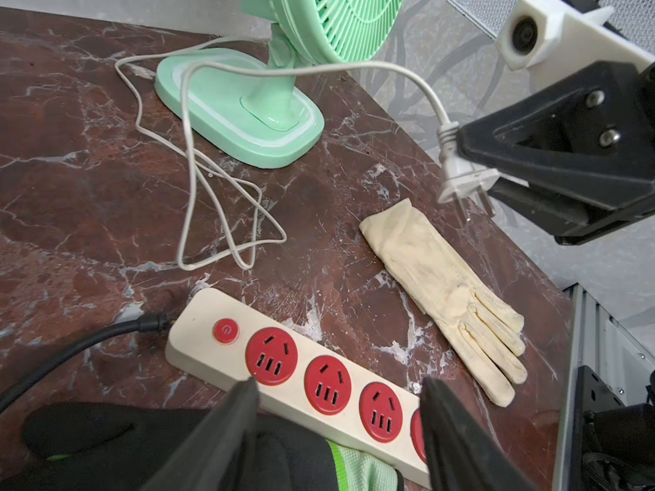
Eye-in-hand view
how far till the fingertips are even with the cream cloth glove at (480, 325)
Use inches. 8.1 inches along the approach axis.
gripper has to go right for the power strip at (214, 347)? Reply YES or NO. NO.
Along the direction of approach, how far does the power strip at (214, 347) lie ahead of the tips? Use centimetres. Close to 7.6 centimetres.
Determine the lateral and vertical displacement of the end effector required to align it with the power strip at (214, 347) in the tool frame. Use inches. The sideways and vertical offset from the gripper's axis to the power strip at (214, 347) is 3.2 inches left and 2.5 inches down.
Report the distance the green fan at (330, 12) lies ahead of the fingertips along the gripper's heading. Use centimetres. Roughly 22.6 centimetres ahead of the tips.
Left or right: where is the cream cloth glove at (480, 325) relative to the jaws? Right, no doubt.
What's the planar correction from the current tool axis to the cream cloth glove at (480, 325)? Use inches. It's 6.9 inches right and 6.8 inches down in the gripper's frame.
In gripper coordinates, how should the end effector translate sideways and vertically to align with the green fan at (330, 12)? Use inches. To line the gripper up with the green fan at (330, 12) in its own frame, it should move 0.3 inches left and 5.0 inches up.
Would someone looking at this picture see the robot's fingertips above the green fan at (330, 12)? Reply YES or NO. NO.
